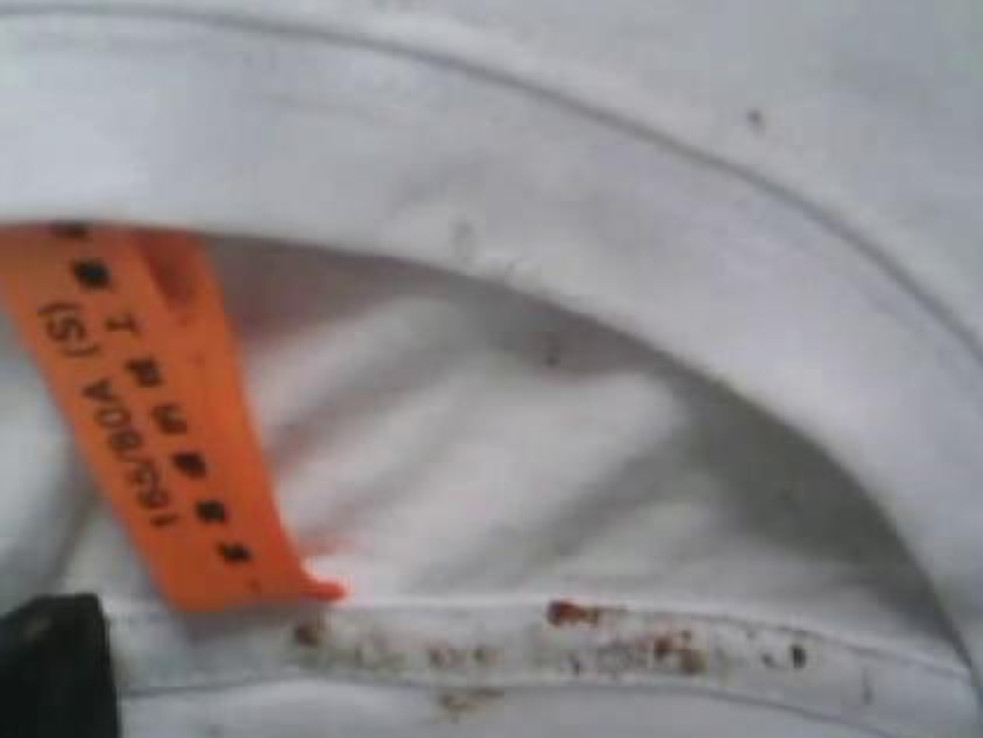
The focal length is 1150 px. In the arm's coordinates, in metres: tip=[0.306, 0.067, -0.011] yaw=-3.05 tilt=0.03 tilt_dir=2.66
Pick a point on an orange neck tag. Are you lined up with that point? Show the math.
Orange neck tag: pixel (152, 414)
Where the gripper would land: (572, 679)
Offset right in the image ≈ -0.038 m
Offset up in the image ≈ 0.033 m
Image right, in the arm's axes = (cos(yaw), sin(yaw)) = (cos(-3.05), sin(-3.05)) = (-0.996, -0.091)
Image up, in the arm's axes = (-sin(yaw), cos(yaw)) = (0.091, -0.996)
Move = offset right * image right + offset up * image up = -0.038 * (-0.996, -0.091) + 0.033 * (0.091, -0.996) = (0.041, -0.029) m
New position = tip + move = (0.306, 0.067) + (0.041, -0.029) = (0.347, 0.038) m
Length of the move = sqrt(0.041^2 + (-0.029)^2) = 0.050 m
Lined up (within 0.02 m)? 0.050 >= 0.02, so no
